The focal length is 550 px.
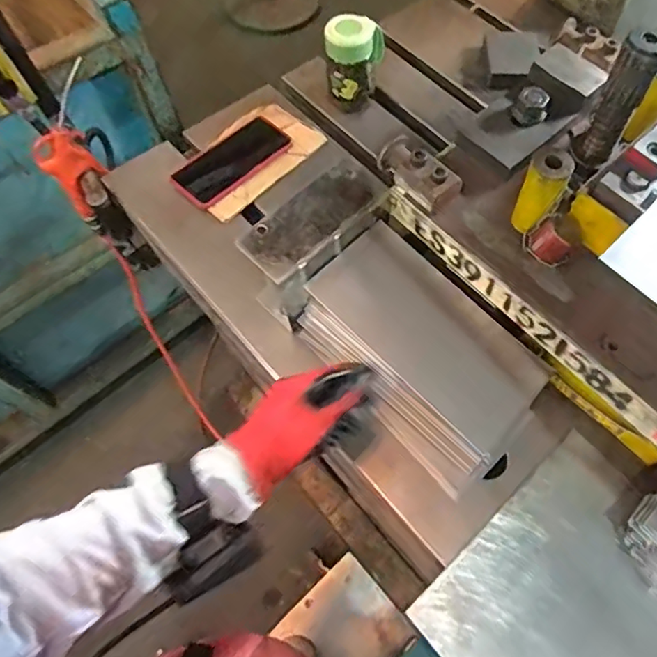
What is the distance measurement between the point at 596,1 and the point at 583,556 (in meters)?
0.851

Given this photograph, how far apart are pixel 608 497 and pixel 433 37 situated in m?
0.774

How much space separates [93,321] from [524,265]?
1184 millimetres

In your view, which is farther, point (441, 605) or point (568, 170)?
point (441, 605)

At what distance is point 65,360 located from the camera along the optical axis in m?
1.498

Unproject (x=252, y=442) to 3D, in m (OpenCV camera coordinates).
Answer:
(-0.058, 0.092, 0.492)

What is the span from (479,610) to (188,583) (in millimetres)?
275

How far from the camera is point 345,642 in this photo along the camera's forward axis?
127.8 centimetres

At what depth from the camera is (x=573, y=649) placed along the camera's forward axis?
1.711 ft

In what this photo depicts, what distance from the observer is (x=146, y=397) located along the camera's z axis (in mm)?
1851

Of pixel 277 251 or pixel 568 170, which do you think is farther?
pixel 277 251

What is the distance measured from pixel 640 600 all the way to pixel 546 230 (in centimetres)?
37.4

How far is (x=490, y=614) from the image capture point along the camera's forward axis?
0.542m

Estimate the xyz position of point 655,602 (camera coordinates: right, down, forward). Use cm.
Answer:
(32.3, 26.6, 52.6)

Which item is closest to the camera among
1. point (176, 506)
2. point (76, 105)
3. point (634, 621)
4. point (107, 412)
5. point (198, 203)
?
point (176, 506)

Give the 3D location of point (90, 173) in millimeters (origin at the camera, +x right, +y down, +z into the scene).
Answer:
(-322, -222, 813)

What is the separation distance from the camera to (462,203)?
22.90 inches

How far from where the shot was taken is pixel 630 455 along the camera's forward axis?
1.882 feet

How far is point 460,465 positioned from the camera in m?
0.575

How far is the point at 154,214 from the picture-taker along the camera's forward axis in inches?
30.32

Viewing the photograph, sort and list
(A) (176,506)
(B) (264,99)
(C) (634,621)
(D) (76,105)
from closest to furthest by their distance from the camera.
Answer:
(A) (176,506), (C) (634,621), (B) (264,99), (D) (76,105)

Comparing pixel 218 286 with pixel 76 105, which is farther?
pixel 76 105

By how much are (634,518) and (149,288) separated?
4.409 feet
